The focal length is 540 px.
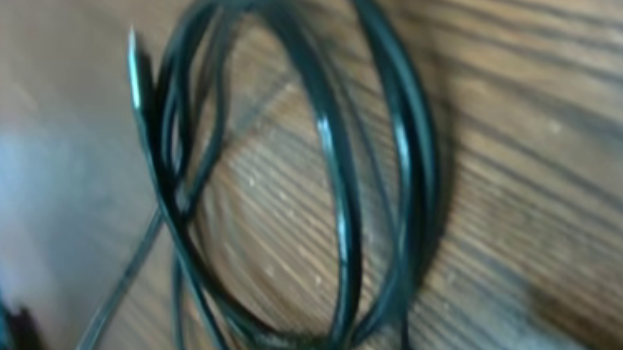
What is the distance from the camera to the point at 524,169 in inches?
3.96

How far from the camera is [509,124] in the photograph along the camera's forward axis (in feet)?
0.335

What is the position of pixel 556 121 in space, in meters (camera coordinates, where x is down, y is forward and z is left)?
(-0.010, 0.095, -0.045)

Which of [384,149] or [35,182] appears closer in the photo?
[384,149]

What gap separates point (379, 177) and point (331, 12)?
0.045 metres

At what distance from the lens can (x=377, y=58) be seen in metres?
0.119

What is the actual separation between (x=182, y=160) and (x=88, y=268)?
15.9 cm

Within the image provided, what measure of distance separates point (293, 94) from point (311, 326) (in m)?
0.068

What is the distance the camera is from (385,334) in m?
0.134

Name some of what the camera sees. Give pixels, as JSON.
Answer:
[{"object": "cables", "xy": [404, 154]}]

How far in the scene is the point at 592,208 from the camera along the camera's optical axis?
0.091 m

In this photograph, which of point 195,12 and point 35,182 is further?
point 35,182

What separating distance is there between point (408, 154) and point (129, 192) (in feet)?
0.603

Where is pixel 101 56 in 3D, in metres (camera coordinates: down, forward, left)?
(-0.059, 0.276, 0.105)

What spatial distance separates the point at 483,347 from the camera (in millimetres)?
112

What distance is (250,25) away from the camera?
169 mm

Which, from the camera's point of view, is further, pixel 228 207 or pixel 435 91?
pixel 228 207

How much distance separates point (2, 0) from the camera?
1.452 feet
